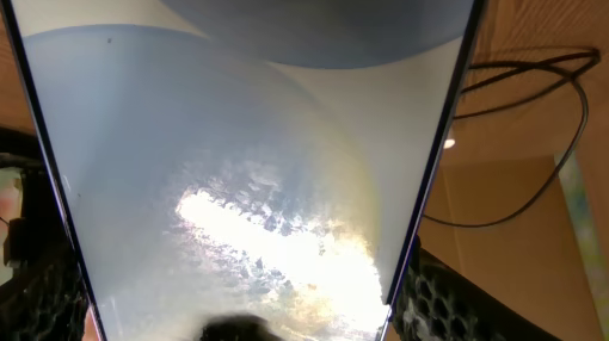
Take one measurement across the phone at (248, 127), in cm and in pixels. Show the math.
True size ≈ 7.3 cm
Edge pixels: (36, 127), (447, 128)
Size in the image = √((447 − 36)² + (128 − 127)²) = 411 px
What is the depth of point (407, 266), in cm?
8.5
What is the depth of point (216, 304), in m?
0.091
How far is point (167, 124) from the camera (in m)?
0.068
